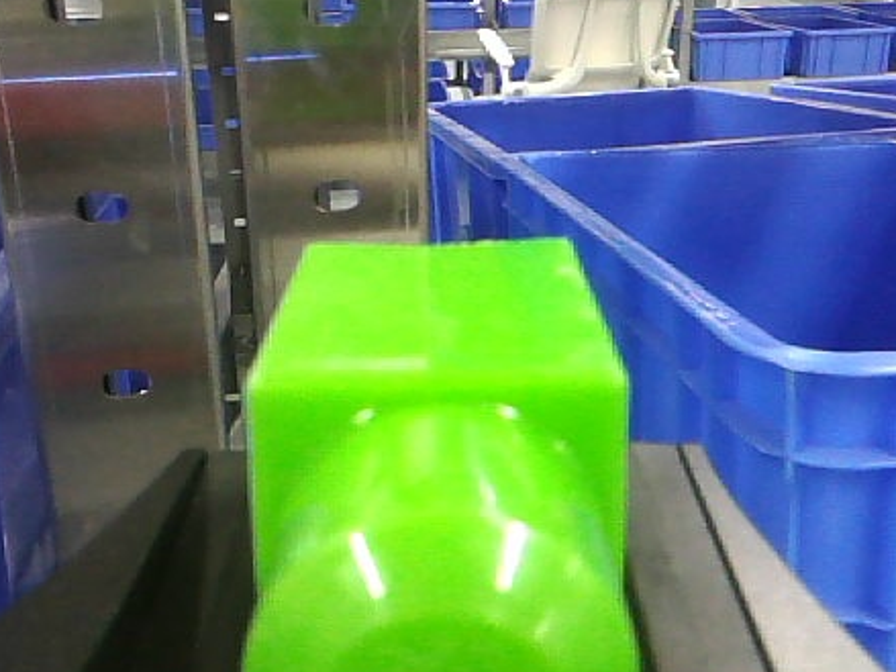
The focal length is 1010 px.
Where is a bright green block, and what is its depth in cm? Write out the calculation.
Location: (437, 417)
Edges: (252, 499), (625, 499)
Apparent size = 625 - 252 = 373 px
Real size ≈ 3.2 cm
Distance = focal length · real size / apparent size = 1010 · 3.2 / 373 = 8.7 cm
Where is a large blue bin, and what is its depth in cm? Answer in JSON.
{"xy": [815, 254], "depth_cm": 67.8}
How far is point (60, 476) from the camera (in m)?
0.259
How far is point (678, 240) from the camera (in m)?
0.662
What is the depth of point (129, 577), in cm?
8.0
